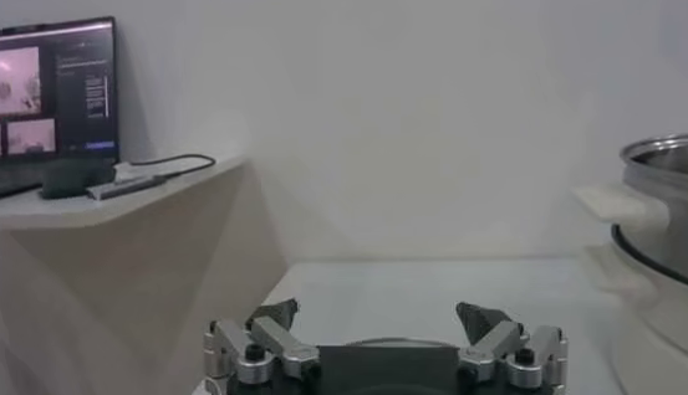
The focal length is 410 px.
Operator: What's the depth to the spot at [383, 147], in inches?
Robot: 26.6 inches
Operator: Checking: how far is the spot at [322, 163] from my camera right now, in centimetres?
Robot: 70.4 centimetres
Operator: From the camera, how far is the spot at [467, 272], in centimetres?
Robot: 61.9 centimetres
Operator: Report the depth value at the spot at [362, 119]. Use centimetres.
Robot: 67.5 centimetres
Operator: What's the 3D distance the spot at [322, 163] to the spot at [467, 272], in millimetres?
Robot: 296 millimetres
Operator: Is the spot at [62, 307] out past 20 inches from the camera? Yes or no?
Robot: yes
